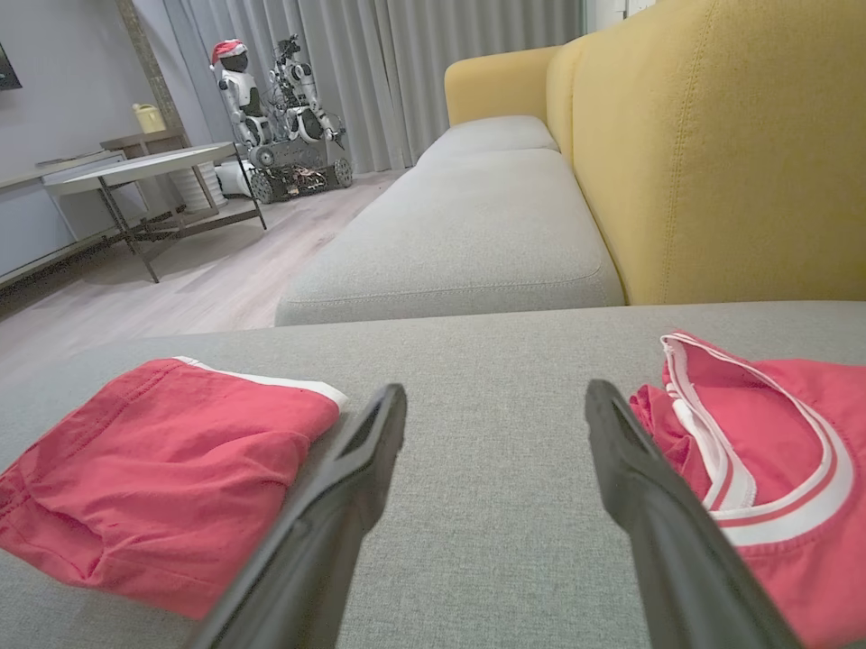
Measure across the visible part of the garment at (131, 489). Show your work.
Actual span ≈ 15.9 cm
Opposite edges: (70, 584), (210, 368)
Span in pixels = √((210 - 70)² + (584 - 368)²) = 257 px
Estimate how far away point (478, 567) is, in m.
0.24
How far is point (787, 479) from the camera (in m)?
0.23
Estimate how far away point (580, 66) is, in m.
1.27
